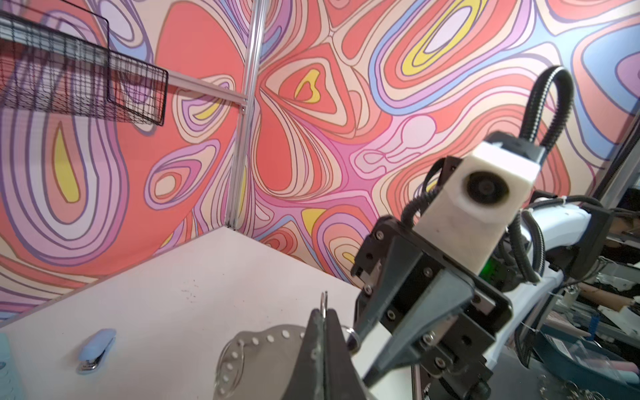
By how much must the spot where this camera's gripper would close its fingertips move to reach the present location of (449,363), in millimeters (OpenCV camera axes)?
(86, 55, 55)

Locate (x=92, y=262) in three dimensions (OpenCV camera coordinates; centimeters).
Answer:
(-53.0, 14.3, 51.7)

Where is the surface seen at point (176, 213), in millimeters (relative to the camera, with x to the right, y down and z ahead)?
(-448, 48, 693)

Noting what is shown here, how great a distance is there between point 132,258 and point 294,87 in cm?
66.1

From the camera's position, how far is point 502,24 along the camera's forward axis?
53.3cm

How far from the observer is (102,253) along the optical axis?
53.0 cm

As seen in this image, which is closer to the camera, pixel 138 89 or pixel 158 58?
pixel 138 89

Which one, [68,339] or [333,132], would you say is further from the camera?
[333,132]

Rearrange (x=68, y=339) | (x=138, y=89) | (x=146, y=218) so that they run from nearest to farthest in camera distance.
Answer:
(x=68, y=339) → (x=138, y=89) → (x=146, y=218)

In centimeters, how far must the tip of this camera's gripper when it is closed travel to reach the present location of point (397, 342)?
4.8

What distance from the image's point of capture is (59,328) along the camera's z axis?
1.333ft

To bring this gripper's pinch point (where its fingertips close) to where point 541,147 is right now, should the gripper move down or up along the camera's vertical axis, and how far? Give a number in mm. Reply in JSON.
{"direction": "up", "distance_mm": 77}

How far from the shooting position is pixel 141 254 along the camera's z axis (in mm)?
619

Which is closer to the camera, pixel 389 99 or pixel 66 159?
pixel 66 159

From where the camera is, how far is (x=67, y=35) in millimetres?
337

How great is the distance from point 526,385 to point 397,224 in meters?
0.69

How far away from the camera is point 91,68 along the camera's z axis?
1.328 feet

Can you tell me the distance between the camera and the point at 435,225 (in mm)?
166

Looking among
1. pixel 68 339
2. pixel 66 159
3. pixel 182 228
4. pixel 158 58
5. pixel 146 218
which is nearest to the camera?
pixel 68 339

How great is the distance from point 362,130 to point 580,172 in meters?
0.54

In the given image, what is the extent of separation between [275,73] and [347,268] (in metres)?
0.68

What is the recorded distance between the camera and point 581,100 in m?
0.52

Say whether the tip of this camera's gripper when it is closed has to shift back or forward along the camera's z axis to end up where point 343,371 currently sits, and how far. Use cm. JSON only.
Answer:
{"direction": "back", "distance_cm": 3.1}

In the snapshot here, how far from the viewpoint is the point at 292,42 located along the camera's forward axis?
71.6 cm

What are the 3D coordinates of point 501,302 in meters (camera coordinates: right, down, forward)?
(0.120, 0.066, 0.150)

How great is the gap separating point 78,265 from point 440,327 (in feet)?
2.32

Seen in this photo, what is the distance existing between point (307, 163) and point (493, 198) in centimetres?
67.0
